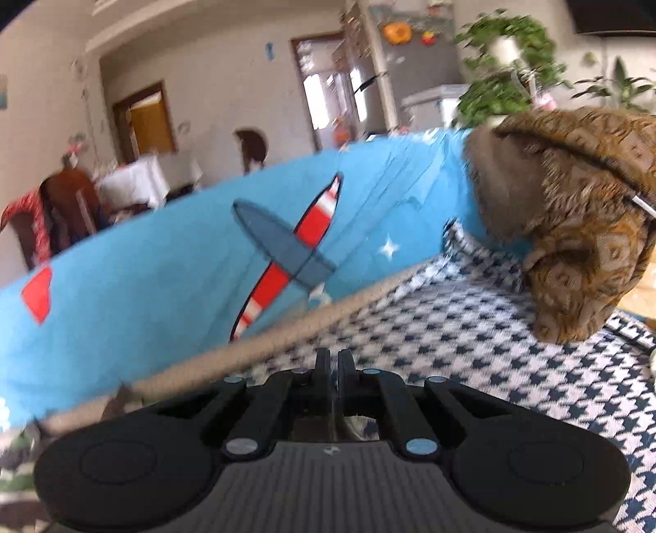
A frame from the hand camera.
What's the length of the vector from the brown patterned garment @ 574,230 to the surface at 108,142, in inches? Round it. 138in
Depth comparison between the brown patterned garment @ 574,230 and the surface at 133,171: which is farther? The surface at 133,171
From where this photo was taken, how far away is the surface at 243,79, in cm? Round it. 307cm
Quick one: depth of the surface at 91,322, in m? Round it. 0.25m
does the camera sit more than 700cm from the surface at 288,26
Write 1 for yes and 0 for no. 0
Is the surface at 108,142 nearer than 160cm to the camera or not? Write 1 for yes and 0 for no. 0
